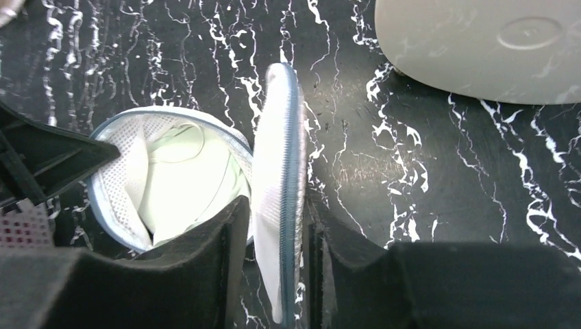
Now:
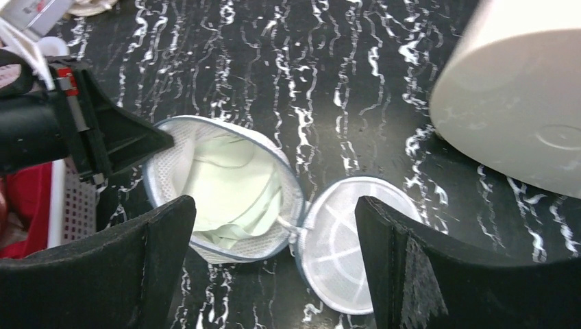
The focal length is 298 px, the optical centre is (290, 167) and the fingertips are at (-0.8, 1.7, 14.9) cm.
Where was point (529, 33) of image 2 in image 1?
out of view
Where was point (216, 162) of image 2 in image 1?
[170, 159]
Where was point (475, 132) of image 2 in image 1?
[436, 59]
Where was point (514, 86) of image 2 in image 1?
out of view
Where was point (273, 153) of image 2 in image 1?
[223, 132]
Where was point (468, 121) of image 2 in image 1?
[428, 49]
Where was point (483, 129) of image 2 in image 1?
[444, 53]
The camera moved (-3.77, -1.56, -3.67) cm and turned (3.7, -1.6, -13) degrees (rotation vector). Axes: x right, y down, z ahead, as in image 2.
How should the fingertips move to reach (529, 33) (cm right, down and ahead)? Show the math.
Match in image 1: out of view, so can't triangulate
Depth ~ 18.9 cm
Right of the camera ~ 15.4 cm
Down from the camera ~ -8.6 cm
Offset = (right, down, depth) - fingertips = (15.4, -8.6, 18.9) - (-0.8, 1.7, 14.9) = (16.2, -10.3, 4.0) cm
Would closing now pinch that exact spot? no
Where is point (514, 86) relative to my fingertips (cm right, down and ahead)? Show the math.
Match in image 1: out of view, so can't triangulate
Depth ~ 22.9 cm
Right of the camera ~ 17.4 cm
Down from the camera ~ -6.3 cm
Offset = (right, down, depth) - fingertips = (17.4, -6.3, 22.9) - (-0.8, 1.7, 14.9) = (18.2, -8.0, 8.0) cm
Would closing now pinch that exact spot? no
